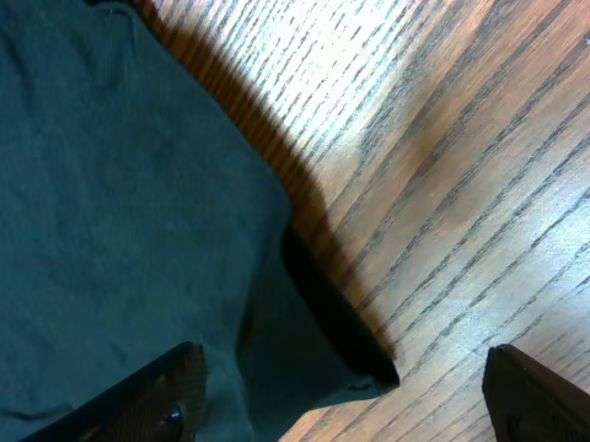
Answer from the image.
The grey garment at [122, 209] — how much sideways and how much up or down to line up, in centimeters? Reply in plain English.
7.9 cm left and 1.6 cm up to line up with the grey garment at [122, 209].
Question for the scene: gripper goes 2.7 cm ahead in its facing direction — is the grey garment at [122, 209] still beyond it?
Yes.
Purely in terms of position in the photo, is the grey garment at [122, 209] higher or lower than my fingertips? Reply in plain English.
The grey garment at [122, 209] is higher in the photo.
